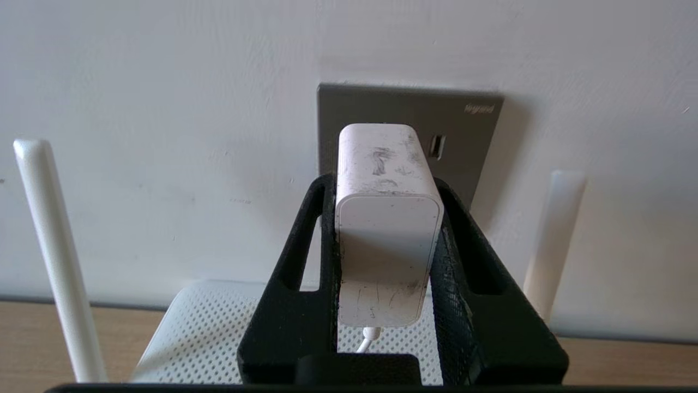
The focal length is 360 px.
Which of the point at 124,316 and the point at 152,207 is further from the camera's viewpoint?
the point at 124,316

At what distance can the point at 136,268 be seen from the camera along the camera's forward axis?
269mm

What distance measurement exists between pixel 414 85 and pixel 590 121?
9.4 cm

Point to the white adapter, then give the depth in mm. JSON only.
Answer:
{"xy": [388, 218], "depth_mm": 96}

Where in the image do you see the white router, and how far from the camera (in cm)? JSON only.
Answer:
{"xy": [208, 327], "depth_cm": 23.9}

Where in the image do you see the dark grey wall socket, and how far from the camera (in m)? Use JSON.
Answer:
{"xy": [469, 136], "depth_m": 0.181}

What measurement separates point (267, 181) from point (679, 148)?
9.08 inches

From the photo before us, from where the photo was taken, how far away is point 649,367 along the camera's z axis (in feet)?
0.80

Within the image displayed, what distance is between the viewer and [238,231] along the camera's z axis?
0.788 ft

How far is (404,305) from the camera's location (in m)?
0.12

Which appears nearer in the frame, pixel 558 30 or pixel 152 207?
pixel 558 30

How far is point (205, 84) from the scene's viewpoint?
182mm

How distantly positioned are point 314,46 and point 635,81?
155 mm

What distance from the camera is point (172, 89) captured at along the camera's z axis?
0.18 metres

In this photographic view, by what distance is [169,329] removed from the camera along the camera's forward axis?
0.24 m

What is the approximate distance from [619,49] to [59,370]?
38.9 centimetres

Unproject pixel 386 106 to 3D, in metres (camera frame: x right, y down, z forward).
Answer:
(0.019, -0.046, 0.174)

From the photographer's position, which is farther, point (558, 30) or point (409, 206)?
point (558, 30)

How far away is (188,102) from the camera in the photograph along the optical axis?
0.19m

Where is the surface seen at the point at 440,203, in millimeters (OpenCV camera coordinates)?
(25, 1, 94)
